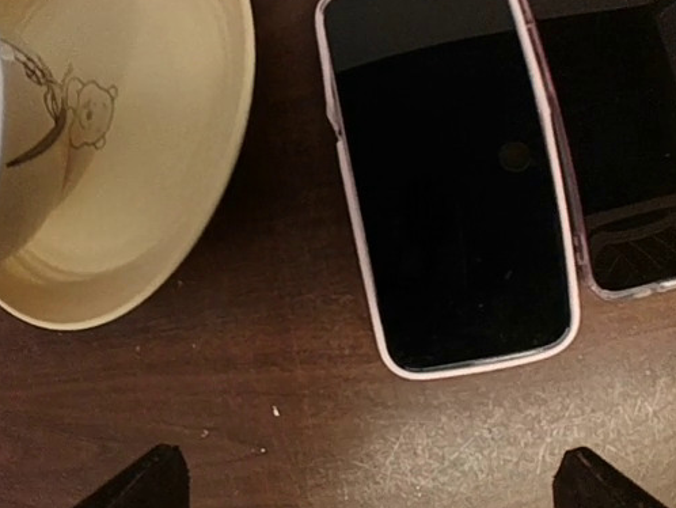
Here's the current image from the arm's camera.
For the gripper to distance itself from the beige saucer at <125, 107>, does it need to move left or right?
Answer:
right
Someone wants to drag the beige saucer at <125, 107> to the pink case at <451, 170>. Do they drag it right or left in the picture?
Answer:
right
